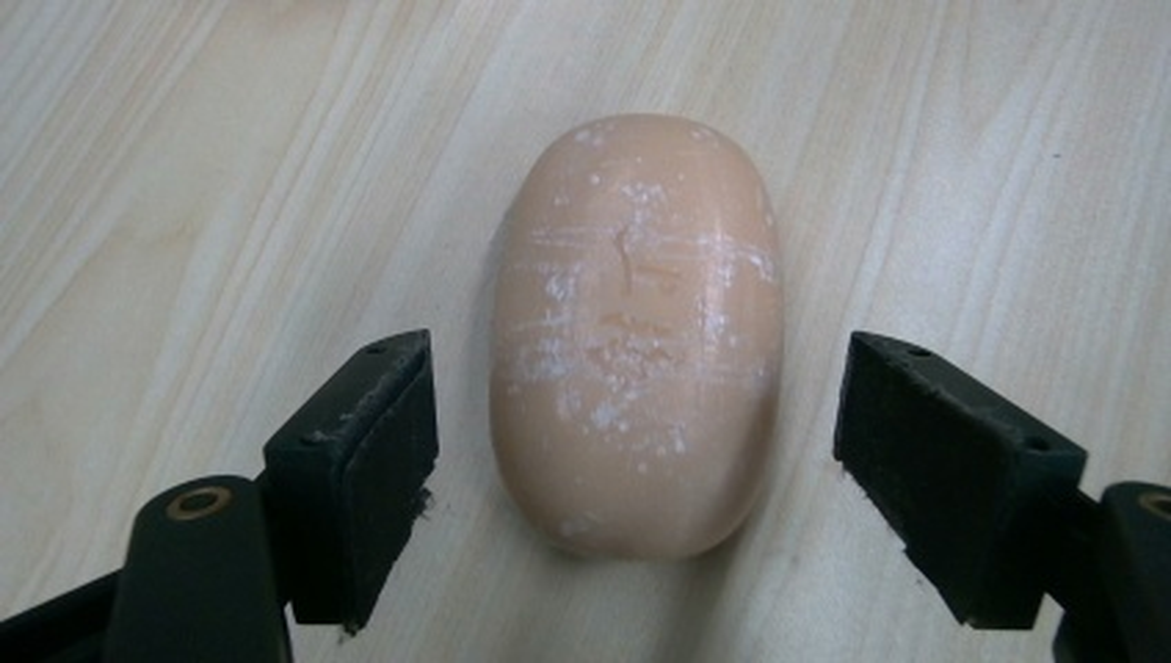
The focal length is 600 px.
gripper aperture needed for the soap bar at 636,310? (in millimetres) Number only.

56

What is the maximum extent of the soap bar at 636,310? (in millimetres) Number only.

89

